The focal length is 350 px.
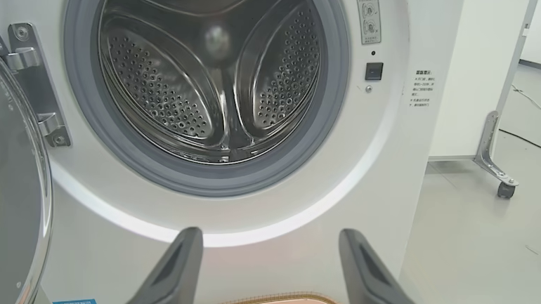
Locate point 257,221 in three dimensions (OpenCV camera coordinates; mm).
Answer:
(-19, 101, 486)

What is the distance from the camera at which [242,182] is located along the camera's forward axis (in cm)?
45.8

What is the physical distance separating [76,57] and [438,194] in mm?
996

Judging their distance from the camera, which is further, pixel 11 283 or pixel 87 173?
pixel 87 173

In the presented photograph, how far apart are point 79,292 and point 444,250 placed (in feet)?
2.484

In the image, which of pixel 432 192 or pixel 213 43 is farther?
pixel 432 192

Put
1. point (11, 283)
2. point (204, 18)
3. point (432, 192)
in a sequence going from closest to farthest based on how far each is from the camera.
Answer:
point (11, 283)
point (204, 18)
point (432, 192)

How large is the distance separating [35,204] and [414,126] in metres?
0.408

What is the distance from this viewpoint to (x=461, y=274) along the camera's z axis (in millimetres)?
720

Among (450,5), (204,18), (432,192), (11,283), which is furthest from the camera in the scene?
(432,192)

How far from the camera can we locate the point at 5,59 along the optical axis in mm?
330

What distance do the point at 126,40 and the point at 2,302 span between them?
554 millimetres

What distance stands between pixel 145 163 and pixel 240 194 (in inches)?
5.05

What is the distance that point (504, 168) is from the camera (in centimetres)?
117.5

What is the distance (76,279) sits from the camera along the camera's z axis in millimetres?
471

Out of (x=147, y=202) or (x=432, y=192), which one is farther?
(x=432, y=192)

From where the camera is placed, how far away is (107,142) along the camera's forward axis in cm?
41.1

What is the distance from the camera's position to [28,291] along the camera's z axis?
0.254 meters

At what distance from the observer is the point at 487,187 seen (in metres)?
1.054

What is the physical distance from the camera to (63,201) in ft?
1.367

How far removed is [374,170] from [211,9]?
43.6cm

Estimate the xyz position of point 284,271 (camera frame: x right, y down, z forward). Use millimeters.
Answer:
(21, 183, 509)

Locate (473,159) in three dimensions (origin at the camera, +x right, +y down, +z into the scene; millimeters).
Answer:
(681, 25, 1138)
